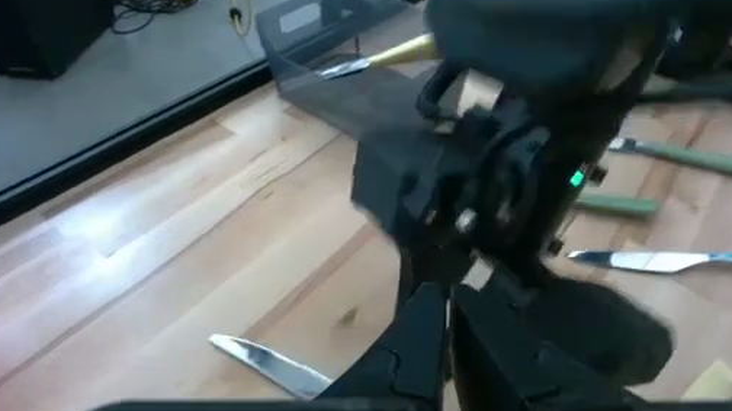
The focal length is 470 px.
Say whether point (48, 259) sits closer to the lens than point (278, 359) does.
a: Yes
b: No
Answer: b
Camera distance of point (539, 221)?
a: 33.1 centimetres
b: 19.7 centimetres
c: 93.3 centimetres
d: 55.6 centimetres
Answer: b
Point (38, 6) — depth?
a: 387.7 centimetres
b: 208.3 centimetres
c: 721.5 centimetres
Answer: b
Give an estimate of the distance between point (86, 169) and point (38, 6).
a: 103.4 centimetres
b: 24.1 centimetres
c: 49.9 centimetres
d: 214.1 centimetres
Answer: d
Estimate, in the real 3D scene, the distance from point (48, 259) to point (278, 359).
a: 10.3 centimetres
b: 20.5 centimetres
Answer: b
